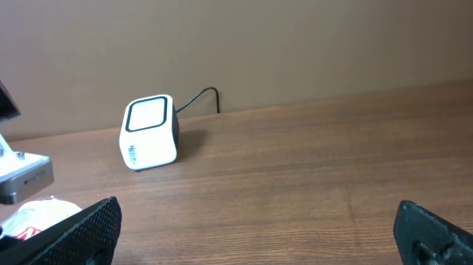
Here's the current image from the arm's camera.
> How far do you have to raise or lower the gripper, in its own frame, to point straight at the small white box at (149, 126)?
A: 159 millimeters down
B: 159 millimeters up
A
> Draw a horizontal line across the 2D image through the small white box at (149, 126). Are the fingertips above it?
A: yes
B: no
B
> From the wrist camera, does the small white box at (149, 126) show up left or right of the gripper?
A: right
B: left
B
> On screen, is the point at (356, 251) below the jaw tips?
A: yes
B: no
A
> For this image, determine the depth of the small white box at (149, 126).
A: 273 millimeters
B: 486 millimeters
B
